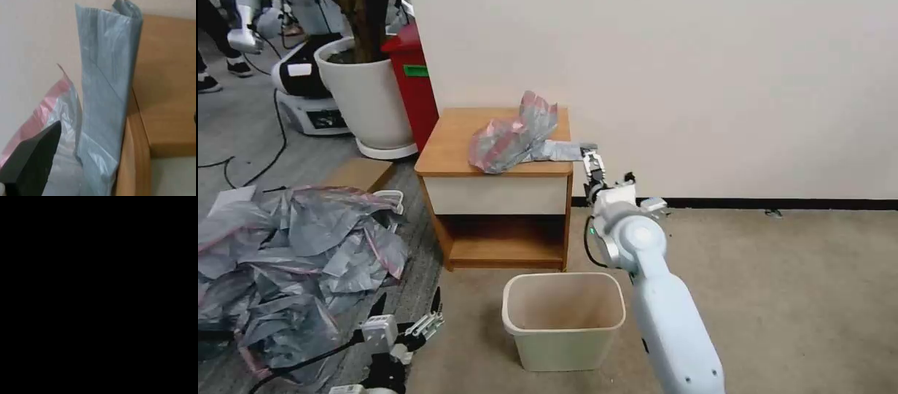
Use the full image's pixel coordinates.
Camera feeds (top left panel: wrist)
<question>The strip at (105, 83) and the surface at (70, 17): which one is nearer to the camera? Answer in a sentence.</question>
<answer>Between the strip at (105, 83) and the surface at (70, 17), the one that comes first in depth is the strip at (105, 83).</answer>
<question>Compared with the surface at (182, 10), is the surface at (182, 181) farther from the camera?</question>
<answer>No</answer>
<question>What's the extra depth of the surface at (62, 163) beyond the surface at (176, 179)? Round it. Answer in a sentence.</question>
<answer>The depth gap between the surface at (176, 179) and the farther surface at (62, 163) is 0.08m.</answer>
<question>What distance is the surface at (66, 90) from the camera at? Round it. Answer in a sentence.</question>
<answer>The surface at (66, 90) has a depth from the camera of 0.25m.</answer>
